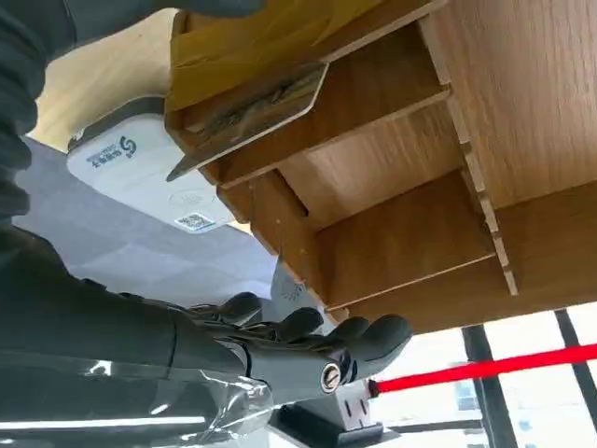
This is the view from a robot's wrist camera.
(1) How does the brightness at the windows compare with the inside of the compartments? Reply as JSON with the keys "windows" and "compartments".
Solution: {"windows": "very bright", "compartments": "darker"}
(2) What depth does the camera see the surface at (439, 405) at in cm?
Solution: 328.5 cm.
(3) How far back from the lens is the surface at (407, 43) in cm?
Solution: 15.1 cm.
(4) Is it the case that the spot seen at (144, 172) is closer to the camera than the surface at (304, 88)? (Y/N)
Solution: N.
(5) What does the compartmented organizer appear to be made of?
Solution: Wood or wood-look board
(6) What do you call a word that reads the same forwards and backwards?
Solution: A palindrome
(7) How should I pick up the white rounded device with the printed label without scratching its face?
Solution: Grip it gently by its edges
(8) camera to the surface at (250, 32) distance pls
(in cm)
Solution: 15.3 cm.
